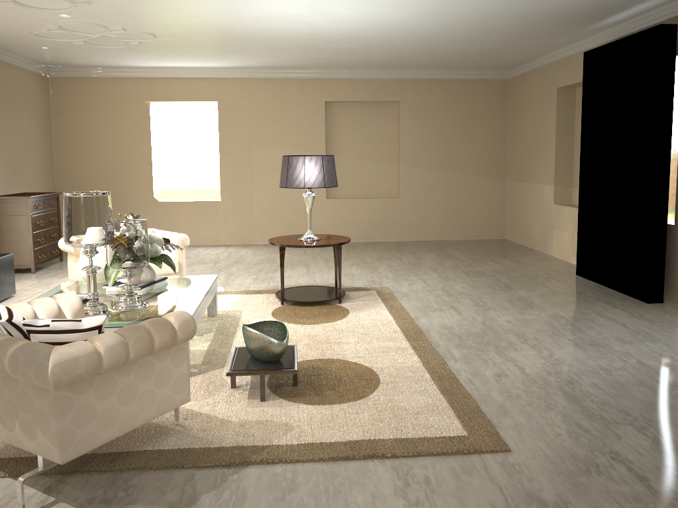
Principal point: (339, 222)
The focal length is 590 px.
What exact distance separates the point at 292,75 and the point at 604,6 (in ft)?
13.7

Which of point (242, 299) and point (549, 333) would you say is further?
point (242, 299)

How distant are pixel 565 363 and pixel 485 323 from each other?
0.86 m

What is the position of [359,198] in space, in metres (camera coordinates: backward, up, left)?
(-8.26, 0.35, -0.28)

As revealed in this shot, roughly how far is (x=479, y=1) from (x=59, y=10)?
3329 millimetres

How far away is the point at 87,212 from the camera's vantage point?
9.95 feet

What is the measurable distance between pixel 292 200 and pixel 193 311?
2.48m

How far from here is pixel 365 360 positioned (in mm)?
3337

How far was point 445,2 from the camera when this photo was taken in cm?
457

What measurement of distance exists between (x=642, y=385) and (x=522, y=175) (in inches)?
200

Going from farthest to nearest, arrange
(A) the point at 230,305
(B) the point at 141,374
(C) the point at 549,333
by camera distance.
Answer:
(A) the point at 230,305
(C) the point at 549,333
(B) the point at 141,374

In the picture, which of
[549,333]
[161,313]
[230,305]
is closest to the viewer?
[549,333]

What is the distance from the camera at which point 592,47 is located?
583 centimetres

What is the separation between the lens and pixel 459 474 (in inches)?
84.8

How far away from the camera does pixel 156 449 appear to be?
2329 mm

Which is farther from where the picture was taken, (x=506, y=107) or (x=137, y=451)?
(x=506, y=107)

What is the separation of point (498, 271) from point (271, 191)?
342cm

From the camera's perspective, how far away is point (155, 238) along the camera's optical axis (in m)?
3.83

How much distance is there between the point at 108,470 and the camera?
2.19 meters

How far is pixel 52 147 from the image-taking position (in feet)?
25.4

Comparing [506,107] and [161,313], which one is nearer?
[161,313]

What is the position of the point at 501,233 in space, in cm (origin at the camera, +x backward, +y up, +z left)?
(-838, -15, -232)

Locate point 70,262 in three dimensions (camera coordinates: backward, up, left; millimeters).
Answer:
(-4768, -328, 2183)
